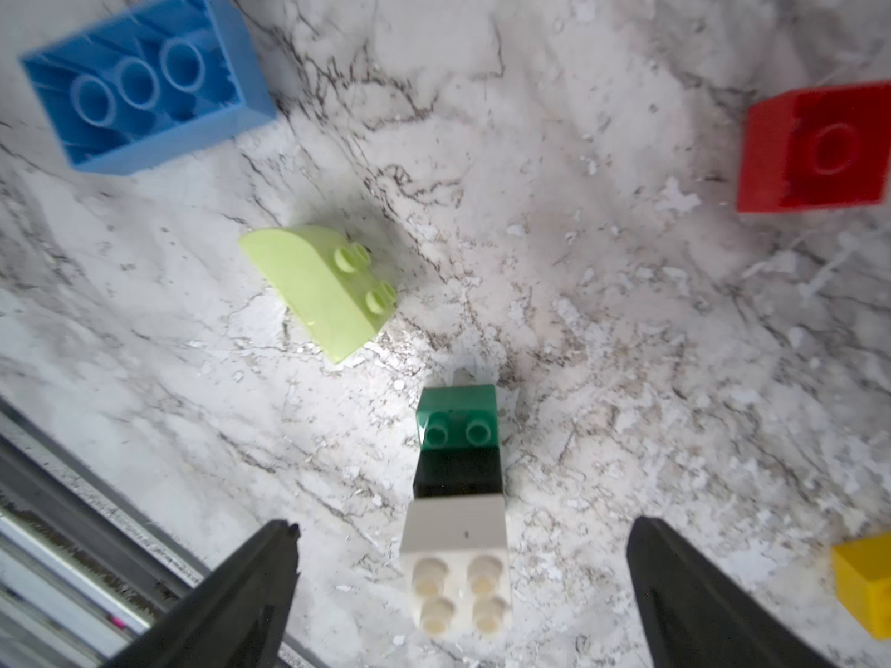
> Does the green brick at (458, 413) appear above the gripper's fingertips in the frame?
Yes.
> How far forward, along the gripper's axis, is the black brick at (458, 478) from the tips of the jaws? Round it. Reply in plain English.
In the gripper's forward direction, the gap from the tips to the black brick at (458, 478) measures 0.03m.
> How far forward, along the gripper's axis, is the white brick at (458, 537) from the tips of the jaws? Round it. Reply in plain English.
In the gripper's forward direction, the gap from the tips to the white brick at (458, 537) measures 0.01m.
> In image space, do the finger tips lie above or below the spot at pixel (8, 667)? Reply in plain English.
In the picture, the finger tips are above the spot at pixel (8, 667).
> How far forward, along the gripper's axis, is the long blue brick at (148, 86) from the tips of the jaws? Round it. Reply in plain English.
In the gripper's forward direction, the gap from the tips to the long blue brick at (148, 86) measures 0.08m.
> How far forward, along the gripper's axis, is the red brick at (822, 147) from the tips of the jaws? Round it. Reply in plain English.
In the gripper's forward direction, the gap from the tips to the red brick at (822, 147) measures 0.06m.
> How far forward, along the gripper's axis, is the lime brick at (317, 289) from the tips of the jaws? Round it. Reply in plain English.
In the gripper's forward direction, the gap from the tips to the lime brick at (317, 289) measures 0.05m.
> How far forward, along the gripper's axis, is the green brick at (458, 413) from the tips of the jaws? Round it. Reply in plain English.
In the gripper's forward direction, the gap from the tips to the green brick at (458, 413) measures 0.05m.
